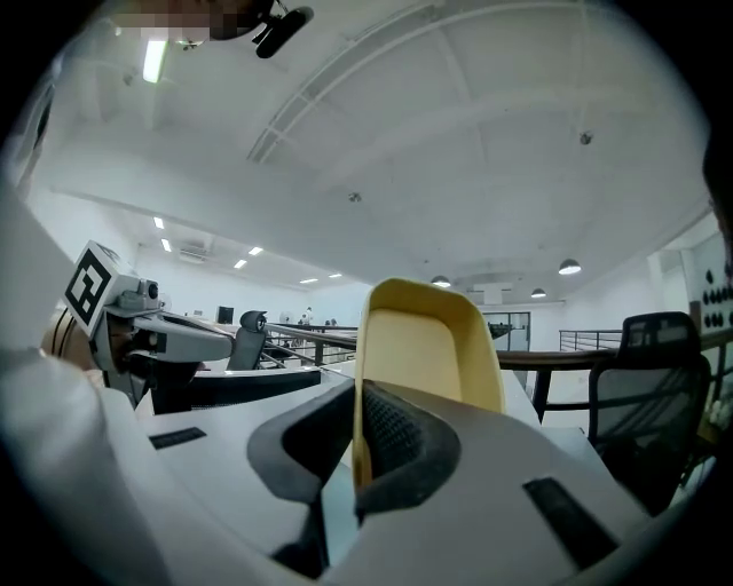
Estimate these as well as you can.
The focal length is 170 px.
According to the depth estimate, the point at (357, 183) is 2.57 metres from the camera.
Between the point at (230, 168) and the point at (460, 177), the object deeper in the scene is the point at (460, 177).
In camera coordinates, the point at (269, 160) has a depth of 2.00 metres.
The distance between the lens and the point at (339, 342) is 1.12 metres.
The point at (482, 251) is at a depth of 3.90 metres.
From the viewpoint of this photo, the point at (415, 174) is 2.33 metres away.
